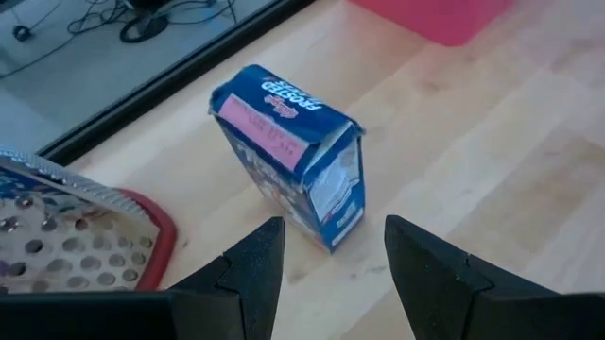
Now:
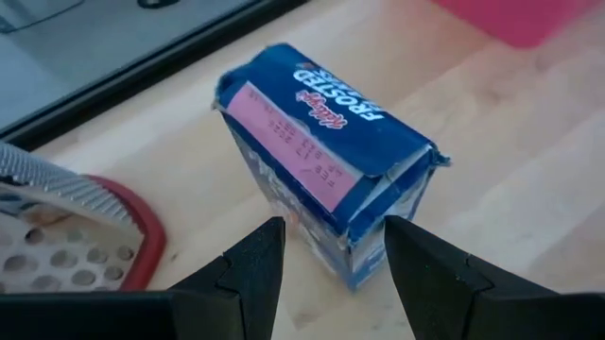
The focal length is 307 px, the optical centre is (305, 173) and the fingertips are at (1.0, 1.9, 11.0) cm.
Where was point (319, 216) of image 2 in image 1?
[287, 176]
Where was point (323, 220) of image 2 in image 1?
[289, 178]
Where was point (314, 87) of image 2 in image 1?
[275, 92]
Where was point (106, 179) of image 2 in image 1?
[122, 189]
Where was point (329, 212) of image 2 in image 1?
[291, 171]
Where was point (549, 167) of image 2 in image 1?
[480, 137]
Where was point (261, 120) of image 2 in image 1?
[243, 118]
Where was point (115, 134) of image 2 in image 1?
[125, 152]
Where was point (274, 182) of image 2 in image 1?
[258, 165]
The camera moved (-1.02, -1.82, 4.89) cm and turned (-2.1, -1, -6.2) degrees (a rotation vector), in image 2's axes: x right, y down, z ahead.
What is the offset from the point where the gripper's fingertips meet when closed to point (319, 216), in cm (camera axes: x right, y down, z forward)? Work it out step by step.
Match in image 1: (287, 176)
Lens distortion: small
With the camera's turn undone = (287, 176) rotated by (2.1, 1, 6.2) degrees = (293, 163)
Parallax in y = 163 − 216 = -53 px
Pixels from centre = 163 − 173 = -10 px
Depth = (focal length × move down − pixels from centre × move ahead) / parallax = (307 × (-1.82) − (-10) × 4.89) / (-53) = (-558.74 − (-48.9)) / (-53) = -509.84 / (-53) = 9.6 cm
Right of the camera = (x − centre x) × depth / focal length = (319 − 305) × 9.6 / 307 = 0.4 cm
Down from the camera = (y − centre y) × depth / focal length = (216 − 173) × 9.6 / 307 = 1.3 cm
From the fingertips = (right, down, depth) − fingertips = (0.4, 1.3, 9.6) − (1.0, 1.9, 11.0) = (-0.6, -0.6, -1.4) cm
Is that point where the fingertips would close? yes
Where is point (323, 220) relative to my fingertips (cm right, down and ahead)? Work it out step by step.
Match in image 1: (289, 178)
Lens distortion: small
With the camera's turn undone = (289, 178) rotated by (2.1, 1, 6.2) degrees = (295, 165)
Parallax in y = 165 − 220 = -55 px
Pixels from centre = 165 − 173 = -8 px
Depth = (focal length × move down − pixels from centre × move ahead) / parallax = (307 × (-1.82) − (-8) × 4.89) / (-55) = (-558.74 − (-39.12)) / (-55) = -519.62 / (-55) = 9.4 cm
Right of the camera = (x − centre x) × depth / focal length = (323 − 305) × 9.4 / 307 = 0.6 cm
Down from the camera = (y − centre y) × depth / focal length = (220 − 173) × 9.4 / 307 = 1.4 cm
From the fingertips = (right, down, depth) − fingertips = (0.6, 1.4, 9.4) − (1.0, 1.9, 11.0) = (-0.4, -0.5, -1.6) cm
Is that point where the fingertips would close? yes
